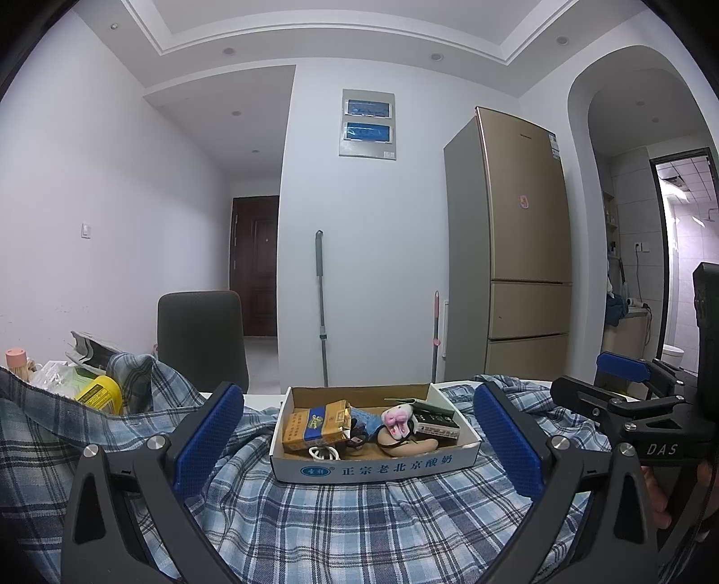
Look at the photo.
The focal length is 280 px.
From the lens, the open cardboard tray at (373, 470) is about 26 centimetres away.
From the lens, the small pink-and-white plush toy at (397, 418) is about 34 centimetres away.
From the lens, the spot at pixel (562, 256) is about 107 centimetres away.
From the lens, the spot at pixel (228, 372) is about 106 centimetres away.
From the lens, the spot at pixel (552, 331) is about 110 centimetres away.
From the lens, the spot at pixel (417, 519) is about 20 centimetres away.
